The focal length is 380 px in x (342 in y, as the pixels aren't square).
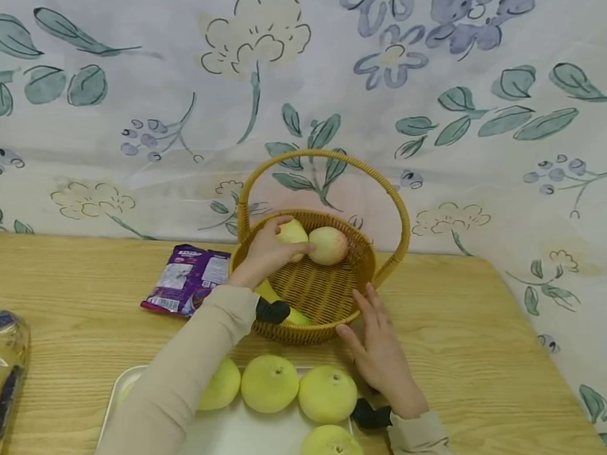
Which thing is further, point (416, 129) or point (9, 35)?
point (416, 129)

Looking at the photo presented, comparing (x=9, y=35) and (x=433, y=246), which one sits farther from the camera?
(x=433, y=246)

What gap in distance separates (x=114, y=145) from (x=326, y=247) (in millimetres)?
373

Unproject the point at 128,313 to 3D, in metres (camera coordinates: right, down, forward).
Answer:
(-0.269, 0.146, 0.555)

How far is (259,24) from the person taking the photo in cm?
43.9

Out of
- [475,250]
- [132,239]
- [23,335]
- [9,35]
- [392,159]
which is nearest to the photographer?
[9,35]

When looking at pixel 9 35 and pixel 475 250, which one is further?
pixel 475 250

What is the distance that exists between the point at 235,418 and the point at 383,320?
0.798 feet

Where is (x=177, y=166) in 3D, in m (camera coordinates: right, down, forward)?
(-0.192, -0.104, 0.568)

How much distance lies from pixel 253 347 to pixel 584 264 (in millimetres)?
498

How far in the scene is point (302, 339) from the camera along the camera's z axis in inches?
21.27

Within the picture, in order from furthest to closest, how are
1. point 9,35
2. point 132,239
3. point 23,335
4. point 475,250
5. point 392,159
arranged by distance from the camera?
point 475,250 → point 132,239 → point 392,159 → point 23,335 → point 9,35

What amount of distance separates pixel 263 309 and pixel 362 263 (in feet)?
0.847

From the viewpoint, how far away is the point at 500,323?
65.4 cm

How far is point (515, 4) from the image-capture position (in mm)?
458

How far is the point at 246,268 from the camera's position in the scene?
0.450m

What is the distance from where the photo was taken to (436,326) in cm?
63.0

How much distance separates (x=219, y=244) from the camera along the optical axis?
67.6cm

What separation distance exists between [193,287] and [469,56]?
1.704 feet

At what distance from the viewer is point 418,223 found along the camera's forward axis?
0.708 metres

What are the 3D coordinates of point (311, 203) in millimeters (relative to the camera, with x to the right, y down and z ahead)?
(13, -46, 677)

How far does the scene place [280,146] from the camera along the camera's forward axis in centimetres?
56.4

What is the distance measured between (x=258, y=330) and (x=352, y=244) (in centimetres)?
24.5
